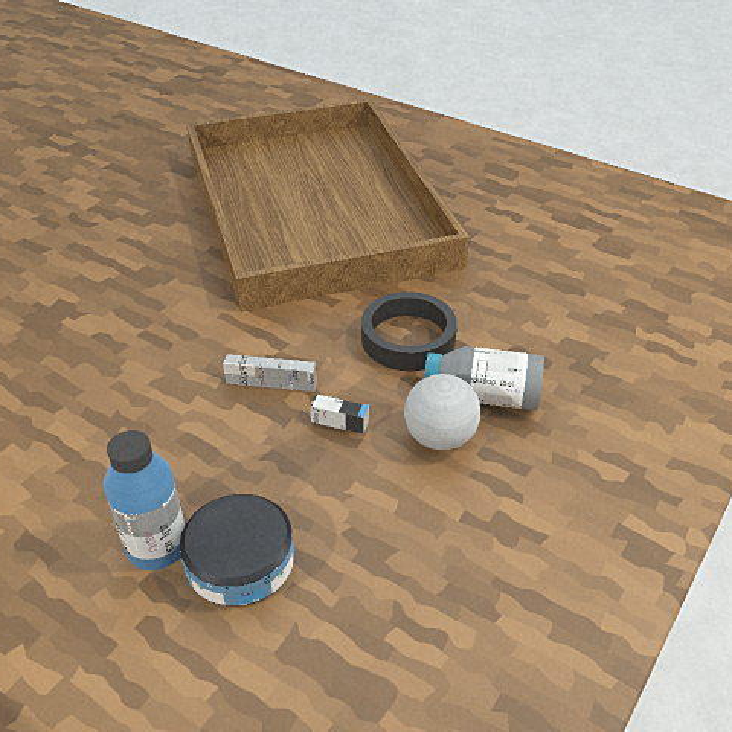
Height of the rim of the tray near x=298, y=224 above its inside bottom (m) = 0.03
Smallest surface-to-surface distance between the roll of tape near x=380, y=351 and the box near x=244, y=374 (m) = 0.06
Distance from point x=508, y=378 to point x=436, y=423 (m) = 0.09
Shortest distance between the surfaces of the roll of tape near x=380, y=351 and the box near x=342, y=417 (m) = 0.08
